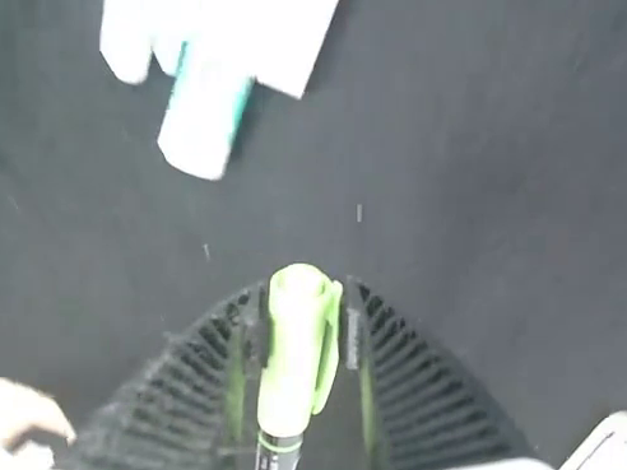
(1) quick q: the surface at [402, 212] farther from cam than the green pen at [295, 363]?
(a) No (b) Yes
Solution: (b) Yes
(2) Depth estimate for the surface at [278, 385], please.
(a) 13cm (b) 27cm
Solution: (a) 13cm
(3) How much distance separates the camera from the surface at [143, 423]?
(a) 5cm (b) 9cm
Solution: (b) 9cm
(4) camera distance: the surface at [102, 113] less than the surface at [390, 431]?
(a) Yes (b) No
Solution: (b) No
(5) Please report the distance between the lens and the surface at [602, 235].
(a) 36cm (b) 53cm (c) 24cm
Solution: (c) 24cm
